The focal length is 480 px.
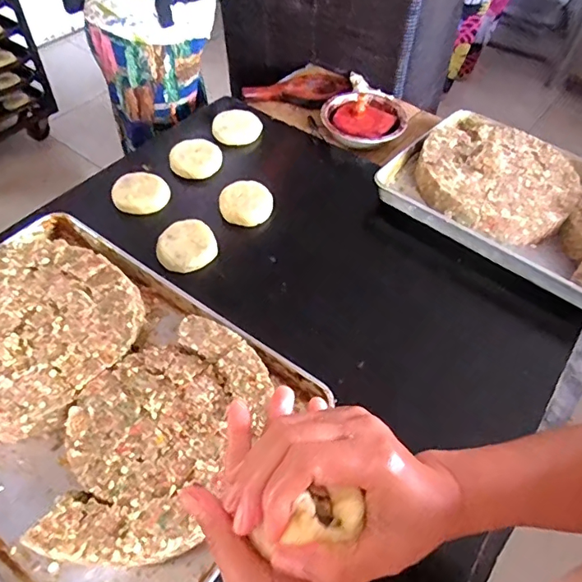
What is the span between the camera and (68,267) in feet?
2.495

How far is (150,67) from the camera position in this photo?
1.091m

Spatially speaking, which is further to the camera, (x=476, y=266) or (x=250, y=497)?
(x=476, y=266)

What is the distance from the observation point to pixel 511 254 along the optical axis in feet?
2.692

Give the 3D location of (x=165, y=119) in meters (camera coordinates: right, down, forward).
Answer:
(-0.308, -0.422, 1.190)

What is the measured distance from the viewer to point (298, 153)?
1.058 metres

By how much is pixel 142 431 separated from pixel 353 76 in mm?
1025

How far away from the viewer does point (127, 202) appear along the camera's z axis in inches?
35.79

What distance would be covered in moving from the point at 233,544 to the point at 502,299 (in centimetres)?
76.0

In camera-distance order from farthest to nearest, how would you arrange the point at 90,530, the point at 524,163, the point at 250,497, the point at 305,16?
the point at 305,16 → the point at 524,163 → the point at 90,530 → the point at 250,497

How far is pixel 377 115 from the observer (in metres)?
1.088

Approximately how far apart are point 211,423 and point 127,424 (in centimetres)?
10.6

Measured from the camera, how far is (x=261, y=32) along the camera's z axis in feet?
4.430

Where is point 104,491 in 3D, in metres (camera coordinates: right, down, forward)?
(-0.215, 0.231, 0.559)

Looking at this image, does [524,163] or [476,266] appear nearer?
[476,266]

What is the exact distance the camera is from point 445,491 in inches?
11.03

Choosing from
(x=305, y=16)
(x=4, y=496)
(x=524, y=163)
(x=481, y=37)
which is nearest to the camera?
(x=4, y=496)

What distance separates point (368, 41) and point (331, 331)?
2.674 feet

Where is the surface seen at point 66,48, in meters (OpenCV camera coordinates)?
(-0.969, -1.047, 2.084)

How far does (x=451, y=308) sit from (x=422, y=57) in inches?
28.65

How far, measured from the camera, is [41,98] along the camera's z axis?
2.076 metres

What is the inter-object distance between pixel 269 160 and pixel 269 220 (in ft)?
0.627

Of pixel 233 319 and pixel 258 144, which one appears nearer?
pixel 233 319
